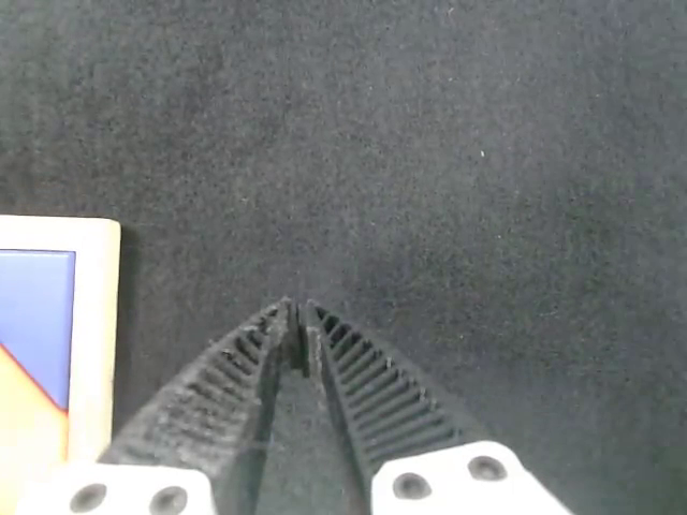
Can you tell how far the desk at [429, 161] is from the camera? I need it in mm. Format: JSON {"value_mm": 159}
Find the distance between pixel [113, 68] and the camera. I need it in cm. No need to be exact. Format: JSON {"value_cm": 16}
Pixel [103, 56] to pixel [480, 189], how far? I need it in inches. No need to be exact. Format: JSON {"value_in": 5}
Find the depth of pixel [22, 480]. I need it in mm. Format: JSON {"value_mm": 148}
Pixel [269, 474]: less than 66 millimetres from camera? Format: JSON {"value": false}
